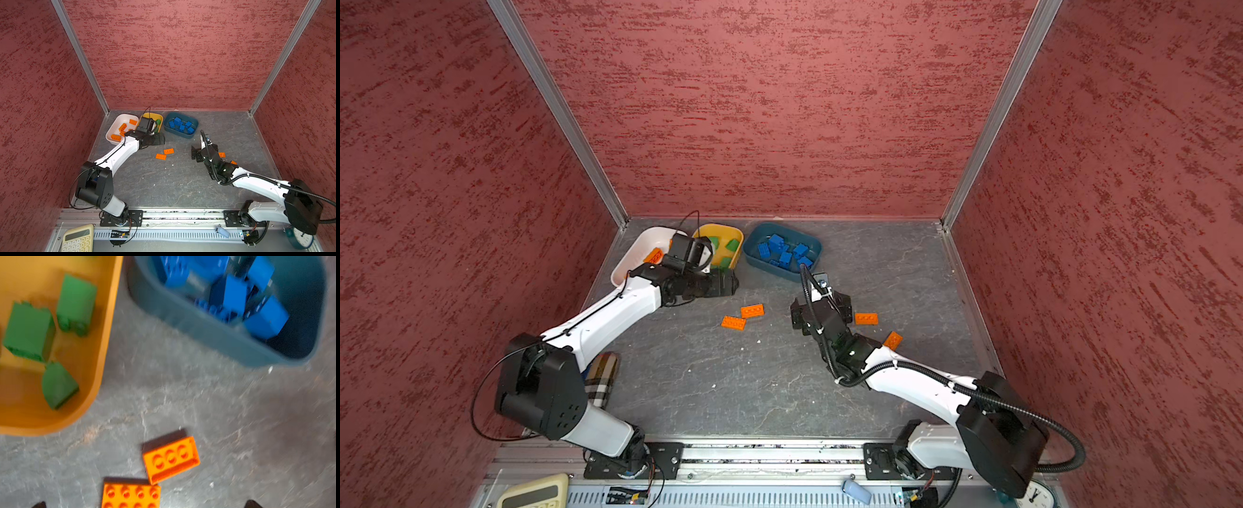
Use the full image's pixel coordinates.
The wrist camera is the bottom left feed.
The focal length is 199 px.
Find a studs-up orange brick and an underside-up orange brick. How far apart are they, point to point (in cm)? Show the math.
Studs-up orange brick: pixel (129, 501), depth ~ 21.4 cm
Underside-up orange brick: pixel (170, 460), depth ~ 23.4 cm
Difference across the image ~ 5.8 cm
Depth difference = 23.4 - 21.4 = 2.0 cm
Straight-line distance = sqrt(difference across the image**2 + depth difference**2) = sqrt(5.8**2 + 2.0**2) = 6.1 cm
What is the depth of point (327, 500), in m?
0.31
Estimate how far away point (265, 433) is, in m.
0.29
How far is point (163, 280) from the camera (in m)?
0.25
